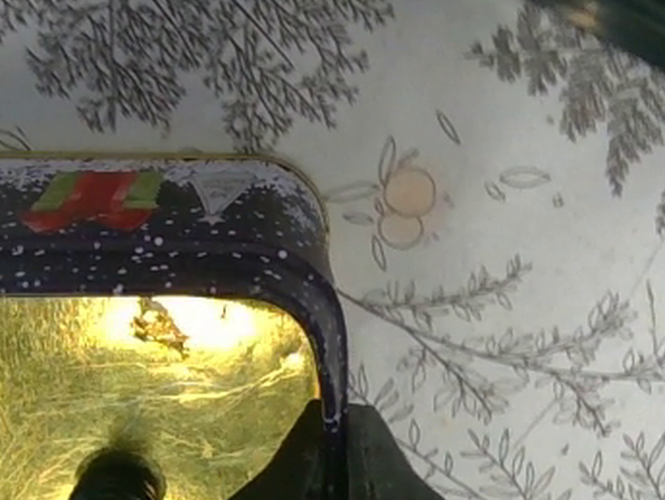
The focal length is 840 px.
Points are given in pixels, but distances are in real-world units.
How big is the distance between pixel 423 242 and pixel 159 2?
65mm

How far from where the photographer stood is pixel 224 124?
0.508 ft

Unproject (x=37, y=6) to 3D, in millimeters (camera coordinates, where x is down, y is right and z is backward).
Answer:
(-41, -50, -146)

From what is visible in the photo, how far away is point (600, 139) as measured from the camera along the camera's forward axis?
0.520 feet

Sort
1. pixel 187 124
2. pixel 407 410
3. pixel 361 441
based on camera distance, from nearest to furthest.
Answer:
1. pixel 361 441
2. pixel 187 124
3. pixel 407 410

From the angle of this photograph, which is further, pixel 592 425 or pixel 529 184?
pixel 592 425

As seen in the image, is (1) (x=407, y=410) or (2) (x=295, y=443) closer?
(2) (x=295, y=443)

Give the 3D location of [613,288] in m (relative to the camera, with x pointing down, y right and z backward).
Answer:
(0.008, 0.058, -0.171)

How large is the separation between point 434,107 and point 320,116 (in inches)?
0.82

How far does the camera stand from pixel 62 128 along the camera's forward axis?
154 millimetres

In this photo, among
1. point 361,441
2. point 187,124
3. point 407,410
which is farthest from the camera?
point 407,410

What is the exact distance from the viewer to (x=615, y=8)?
0.133m

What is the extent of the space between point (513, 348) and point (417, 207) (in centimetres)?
3.9

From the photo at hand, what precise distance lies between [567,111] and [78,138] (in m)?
0.090

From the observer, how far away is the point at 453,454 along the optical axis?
18.5 centimetres

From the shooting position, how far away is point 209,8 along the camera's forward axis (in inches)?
5.78

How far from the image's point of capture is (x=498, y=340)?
17.4cm

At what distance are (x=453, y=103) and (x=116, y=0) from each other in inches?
2.43

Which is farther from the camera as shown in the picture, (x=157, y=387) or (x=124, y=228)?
(x=157, y=387)

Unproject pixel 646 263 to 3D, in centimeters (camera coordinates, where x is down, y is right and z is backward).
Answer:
(0.3, 6.4, -16.9)

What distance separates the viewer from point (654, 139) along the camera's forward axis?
159 millimetres

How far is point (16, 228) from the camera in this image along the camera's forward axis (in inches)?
4.61

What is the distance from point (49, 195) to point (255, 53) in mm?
45
